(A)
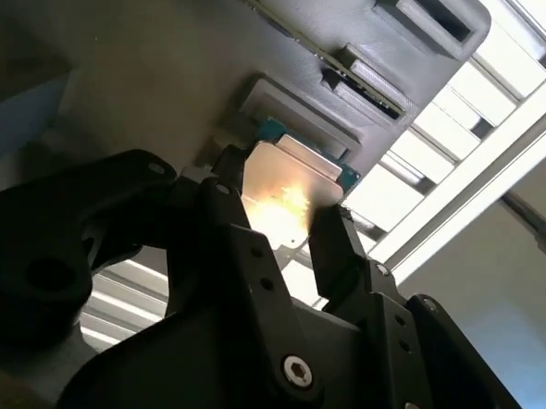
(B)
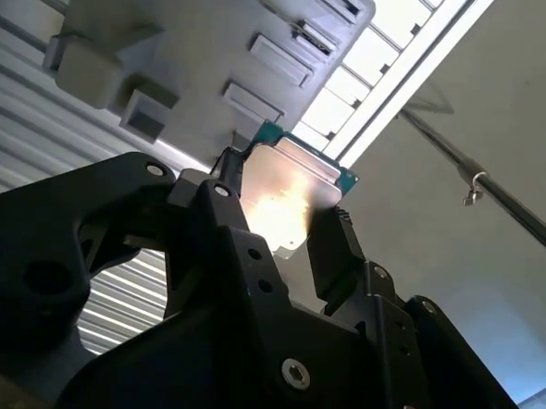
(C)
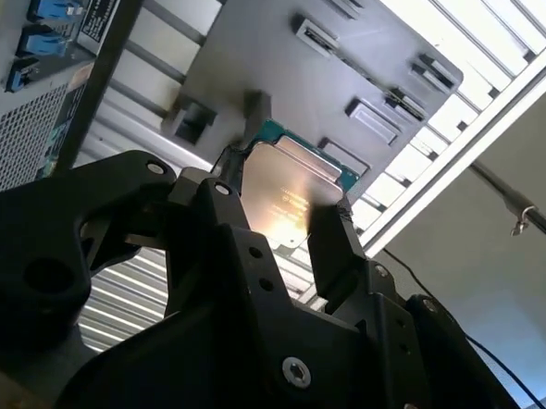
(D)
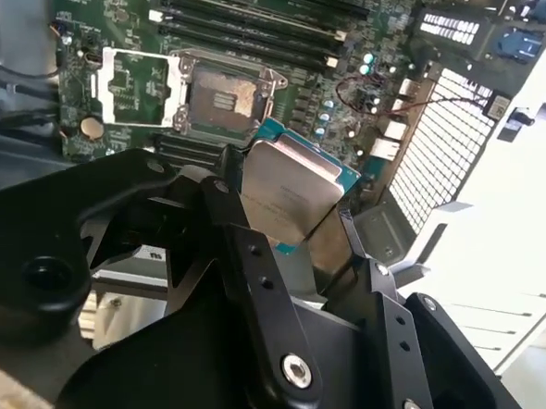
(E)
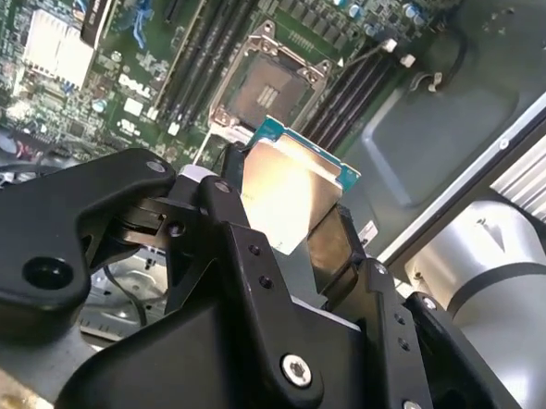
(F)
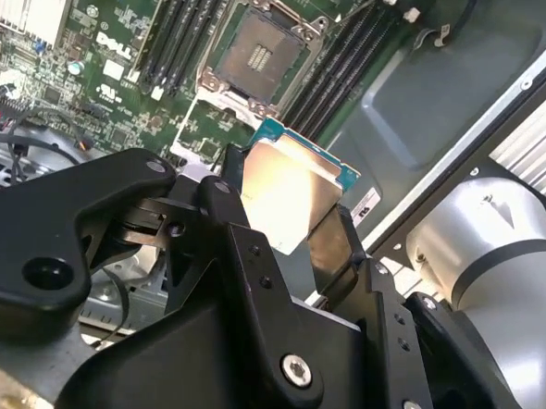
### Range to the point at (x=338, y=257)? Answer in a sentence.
The range from the camera to the point at (x=338, y=257) is 13.6 cm.

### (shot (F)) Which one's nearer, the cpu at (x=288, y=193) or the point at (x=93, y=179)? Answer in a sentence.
Between the cpu at (x=288, y=193) and the point at (x=93, y=179), the one more in the foreground is the point at (x=93, y=179).

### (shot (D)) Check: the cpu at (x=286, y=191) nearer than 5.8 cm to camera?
no

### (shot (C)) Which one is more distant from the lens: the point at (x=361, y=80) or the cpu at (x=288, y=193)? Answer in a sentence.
Of the point at (x=361, y=80) and the cpu at (x=288, y=193), the one sitting further away is the point at (x=361, y=80).

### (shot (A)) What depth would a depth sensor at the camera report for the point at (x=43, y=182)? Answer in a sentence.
The photo places the point at (x=43, y=182) at a depth of 8.0 cm.

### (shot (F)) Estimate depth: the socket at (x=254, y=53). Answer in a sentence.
The socket at (x=254, y=53) has a depth from the camera of 28.9 cm.

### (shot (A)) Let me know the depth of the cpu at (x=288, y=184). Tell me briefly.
The camera depth at the cpu at (x=288, y=184) is 14.4 cm.

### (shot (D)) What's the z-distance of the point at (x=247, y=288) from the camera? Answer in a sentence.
From the lens, the point at (x=247, y=288) is about 7.4 cm away.

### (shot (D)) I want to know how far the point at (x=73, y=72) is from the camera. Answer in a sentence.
The camera sees the point at (x=73, y=72) at a depth of 31.6 cm.

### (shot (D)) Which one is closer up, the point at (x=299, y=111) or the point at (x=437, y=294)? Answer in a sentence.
Between the point at (x=299, y=111) and the point at (x=437, y=294), the lens is nearest to the point at (x=299, y=111).

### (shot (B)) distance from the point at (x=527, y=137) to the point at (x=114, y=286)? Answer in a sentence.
The point at (x=114, y=286) lies at a distance from the point at (x=527, y=137) of about 136.5 cm.

